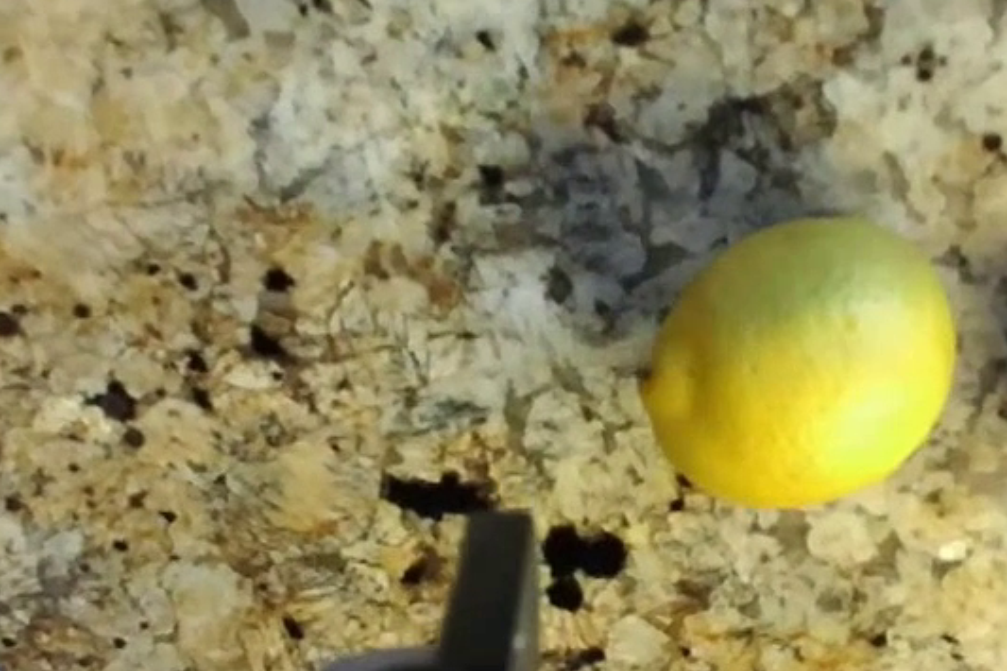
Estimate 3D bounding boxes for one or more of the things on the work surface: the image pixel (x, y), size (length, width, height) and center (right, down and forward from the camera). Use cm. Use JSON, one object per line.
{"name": "yellow lemon", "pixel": [809, 360], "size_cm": [6.4, 5.2, 6.3], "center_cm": [6.4, -0.1, 30.0]}

